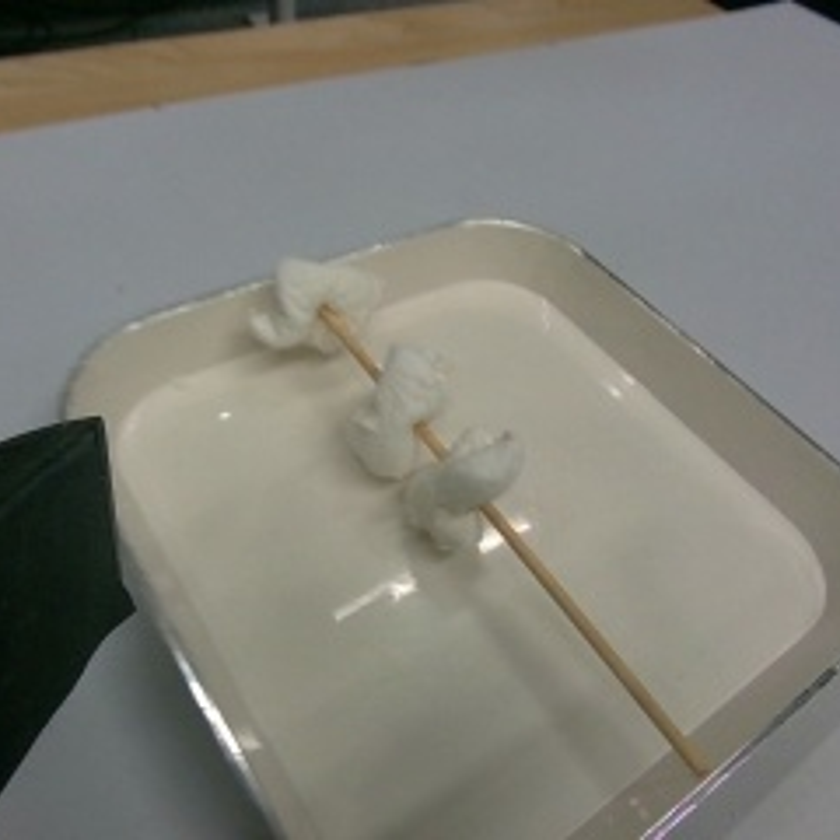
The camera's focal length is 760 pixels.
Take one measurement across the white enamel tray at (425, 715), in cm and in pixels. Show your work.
Actual size ~ 15.4 cm
Edge pixels: (177, 650), (805, 441)
Size in pixels = sqrt((805 - 177)**2 + (650 - 441)**2) = 662 px
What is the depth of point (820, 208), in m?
0.301
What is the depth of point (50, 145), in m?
0.260
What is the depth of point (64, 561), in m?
0.078
